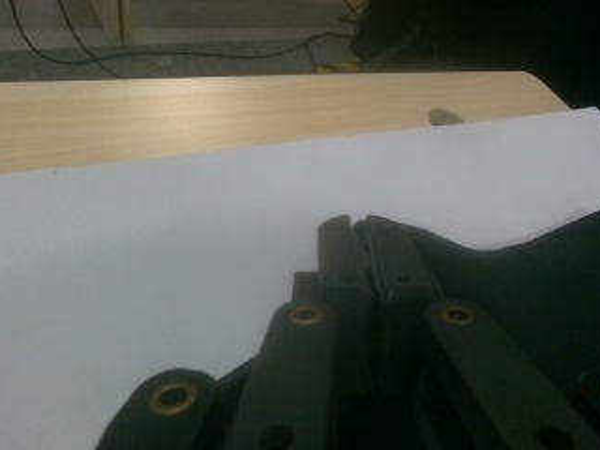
For this image, determine the depth of pixel (405, 83).
Answer: That's 44.1cm.
Give me the range from the camera to pixel (287, 152).
Answer: That's 29.0cm.
Depth comparison between pixel (325, 126) and pixel (74, 332): which is farther?
Answer: Pixel (325, 126), it's more distant.
What depth would a depth sensor at the camera report for pixel (8, 79)?
Answer: It's roughly 112.1cm from the lens.
Find the depth of pixel (150, 45).
Answer: The depth is 137.9cm.
Compute the depth of pixel (381, 59) in camera coordinates.
Answer: Its depth is about 145.6cm.
